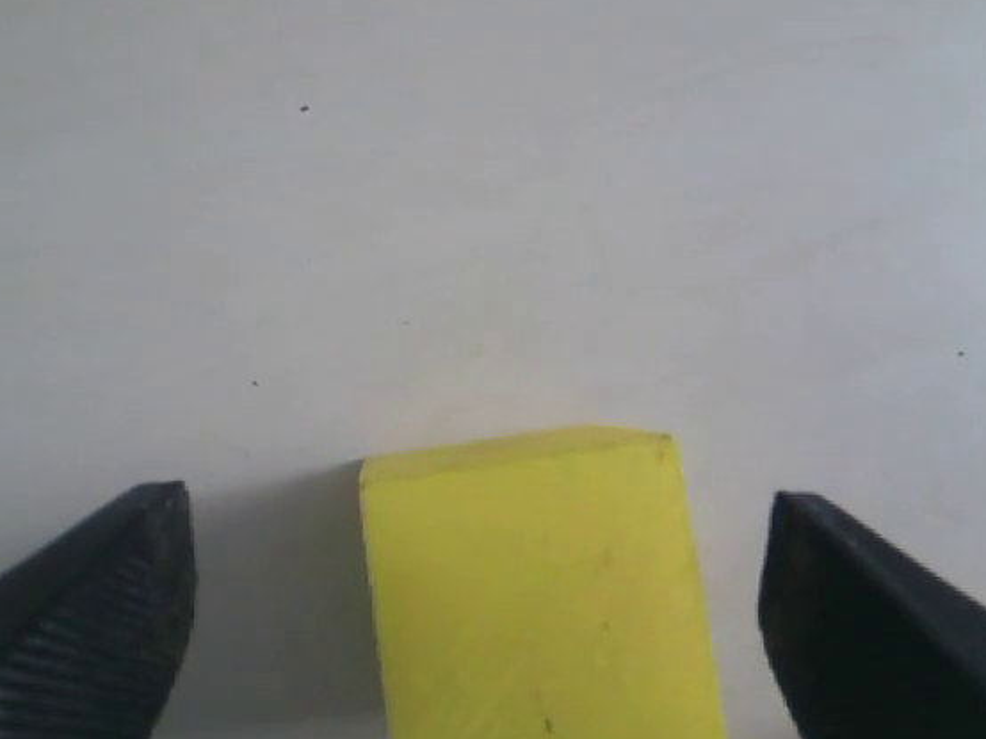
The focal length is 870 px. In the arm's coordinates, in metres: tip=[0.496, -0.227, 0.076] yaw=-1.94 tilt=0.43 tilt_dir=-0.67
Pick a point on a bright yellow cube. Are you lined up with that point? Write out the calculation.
Bright yellow cube: at (538, 581)
Going straight down, the gripper lands at: (460, 503)
Offset right in the image ~ 0.014 m
Offset up in the image ~ -0.014 m
Image right, in the arm's axes = (cos(yaw), sin(yaw)) = (cos(-1.94), sin(-1.94)) = (-0.361, -0.933)
Image up, in the arm's axes = (-sin(yaw), cos(yaw)) = (0.933, -0.361)
Move = offset right * image right + offset up * image up = 0.014 * (-0.361, -0.933) + (-0.014) * (0.933, -0.361) = (-0.018, -0.008) m
Goal = tip + move = (0.496, -0.227) + (-0.018, -0.008) = (0.478, -0.235) m
Length of the move = sqrt((-0.018)**2 + (-0.008)**2) = 0.01970 m
Lined up (within 0.02 m)? 0.01970 < 0.02, so yes
